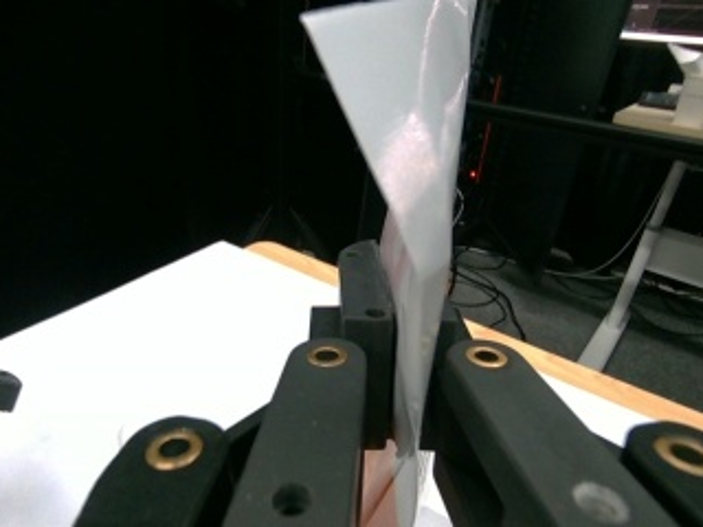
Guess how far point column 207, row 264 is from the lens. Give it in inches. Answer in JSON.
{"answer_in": 22.5}

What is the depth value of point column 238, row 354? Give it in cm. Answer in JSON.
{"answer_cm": 43.4}

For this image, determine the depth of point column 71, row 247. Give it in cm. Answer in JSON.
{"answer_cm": 98.0}

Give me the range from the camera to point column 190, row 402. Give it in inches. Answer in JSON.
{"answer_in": 15.0}

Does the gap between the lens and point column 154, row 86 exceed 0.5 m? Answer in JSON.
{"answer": true}

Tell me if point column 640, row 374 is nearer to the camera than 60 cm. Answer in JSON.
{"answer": false}

